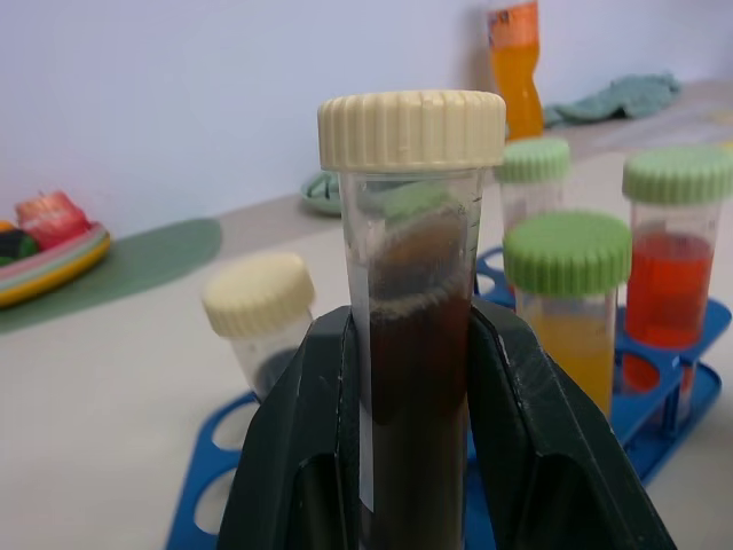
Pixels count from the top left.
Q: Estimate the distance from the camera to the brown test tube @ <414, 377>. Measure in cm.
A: 8.2
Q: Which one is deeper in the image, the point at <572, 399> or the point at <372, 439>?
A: point at <372, 439>
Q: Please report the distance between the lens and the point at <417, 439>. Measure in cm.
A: 8.6
